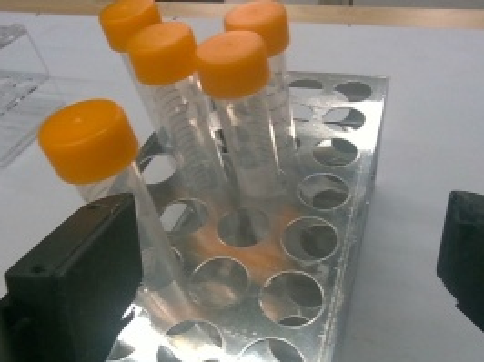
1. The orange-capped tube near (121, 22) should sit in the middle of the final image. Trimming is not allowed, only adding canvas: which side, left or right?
Left
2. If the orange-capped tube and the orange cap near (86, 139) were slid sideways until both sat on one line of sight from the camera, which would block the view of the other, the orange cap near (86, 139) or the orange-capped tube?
The orange cap
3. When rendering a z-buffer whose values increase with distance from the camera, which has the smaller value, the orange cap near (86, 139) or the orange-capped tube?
The orange cap
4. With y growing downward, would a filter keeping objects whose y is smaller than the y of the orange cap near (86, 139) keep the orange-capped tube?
Yes
